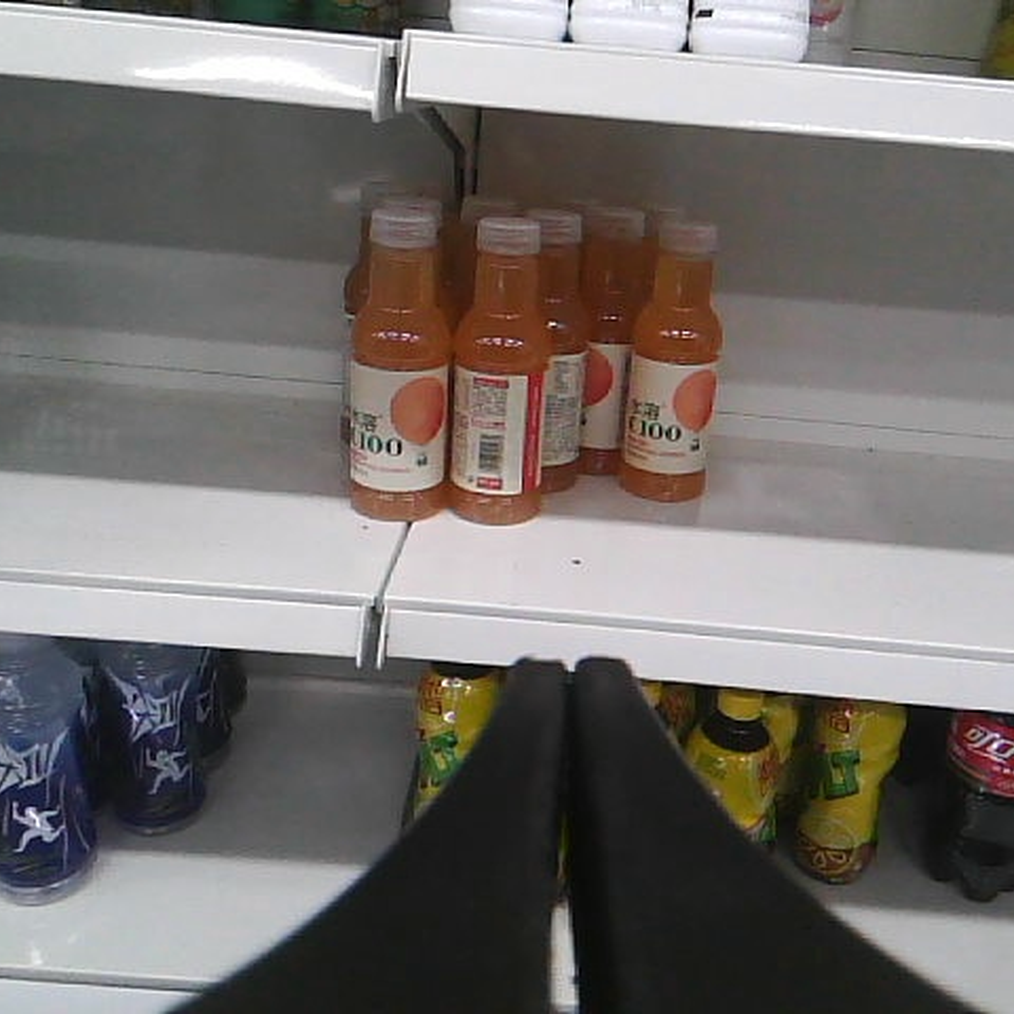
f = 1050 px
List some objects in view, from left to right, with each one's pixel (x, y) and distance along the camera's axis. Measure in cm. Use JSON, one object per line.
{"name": "orange juice bottle", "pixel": [400, 351], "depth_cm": 65.1}
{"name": "orange juice bottle", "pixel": [446, 298], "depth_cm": 67.6}
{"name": "orange juice bottle", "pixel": [461, 248], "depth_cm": 67.7}
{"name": "orange juice bottle", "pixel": [501, 347], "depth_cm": 65.9}
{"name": "orange juice bottle", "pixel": [567, 320], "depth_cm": 71.1}
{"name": "orange juice bottle", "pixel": [613, 288], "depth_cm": 75.9}
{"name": "orange juice bottle", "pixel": [679, 334], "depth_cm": 72.4}
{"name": "yellow bottle", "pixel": [731, 750], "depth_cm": 70.6}
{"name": "yellow package", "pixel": [852, 746], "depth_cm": 78.2}

